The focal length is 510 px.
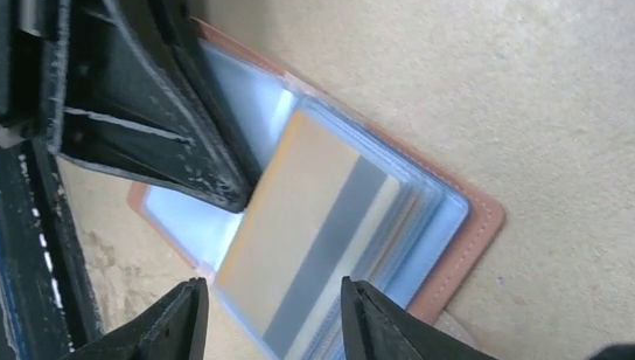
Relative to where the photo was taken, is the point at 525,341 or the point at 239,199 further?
the point at 239,199

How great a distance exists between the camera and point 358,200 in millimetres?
176

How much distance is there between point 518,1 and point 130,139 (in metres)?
0.151

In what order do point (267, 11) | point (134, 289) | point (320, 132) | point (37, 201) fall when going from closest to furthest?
point (320, 132) → point (267, 11) → point (134, 289) → point (37, 201)

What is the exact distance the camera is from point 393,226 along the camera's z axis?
0.169 m

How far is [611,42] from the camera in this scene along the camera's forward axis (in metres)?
0.149

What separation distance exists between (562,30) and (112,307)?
26.0 cm

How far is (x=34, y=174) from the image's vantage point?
0.333m

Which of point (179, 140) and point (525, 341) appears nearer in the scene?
point (525, 341)

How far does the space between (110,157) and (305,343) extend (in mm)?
108

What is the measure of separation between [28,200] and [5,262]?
0.185 ft

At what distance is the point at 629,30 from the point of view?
0.479 feet

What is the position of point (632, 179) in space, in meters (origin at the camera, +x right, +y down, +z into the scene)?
(0.087, 0.000, 0.147)

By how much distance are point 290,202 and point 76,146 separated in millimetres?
91

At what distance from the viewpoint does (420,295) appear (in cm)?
17.9

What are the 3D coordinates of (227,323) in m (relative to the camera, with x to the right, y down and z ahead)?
(-0.043, 0.067, 0.235)

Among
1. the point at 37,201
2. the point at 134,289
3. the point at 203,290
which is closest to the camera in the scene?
the point at 203,290

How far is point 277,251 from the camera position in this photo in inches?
7.79

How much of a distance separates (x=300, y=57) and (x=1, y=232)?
11.00 inches

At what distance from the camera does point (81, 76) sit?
18.8 cm

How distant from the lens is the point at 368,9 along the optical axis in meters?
0.190

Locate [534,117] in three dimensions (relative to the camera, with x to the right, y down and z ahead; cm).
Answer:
(6.6, -1.9, 16.0)

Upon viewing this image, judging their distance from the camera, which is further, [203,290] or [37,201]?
[37,201]
